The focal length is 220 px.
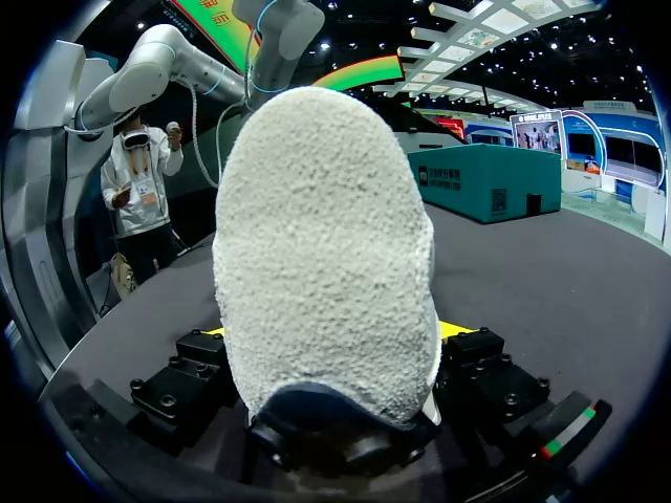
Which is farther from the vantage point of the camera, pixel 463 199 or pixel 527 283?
pixel 463 199

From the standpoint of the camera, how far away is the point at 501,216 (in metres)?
0.327

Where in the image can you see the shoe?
(325, 252)

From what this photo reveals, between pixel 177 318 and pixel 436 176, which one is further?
pixel 436 176

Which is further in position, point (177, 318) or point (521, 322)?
point (177, 318)

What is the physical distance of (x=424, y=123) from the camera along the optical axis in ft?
7.860

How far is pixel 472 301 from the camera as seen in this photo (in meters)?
0.157

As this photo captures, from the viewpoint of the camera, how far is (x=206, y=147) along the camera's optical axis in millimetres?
2240

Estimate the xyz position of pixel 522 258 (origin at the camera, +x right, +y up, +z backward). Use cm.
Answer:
(21.6, -2.0, -19.8)

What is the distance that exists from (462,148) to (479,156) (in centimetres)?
5.1

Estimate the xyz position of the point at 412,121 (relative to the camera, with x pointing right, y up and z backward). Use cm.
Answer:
(90.1, 150.3, -238.8)

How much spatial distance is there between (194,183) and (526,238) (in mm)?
2993

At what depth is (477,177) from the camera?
1.076ft

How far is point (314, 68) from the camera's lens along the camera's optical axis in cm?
446.4

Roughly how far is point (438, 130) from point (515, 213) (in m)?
2.681

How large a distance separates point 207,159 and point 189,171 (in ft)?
0.919

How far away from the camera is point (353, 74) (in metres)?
4.658

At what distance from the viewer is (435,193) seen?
499mm
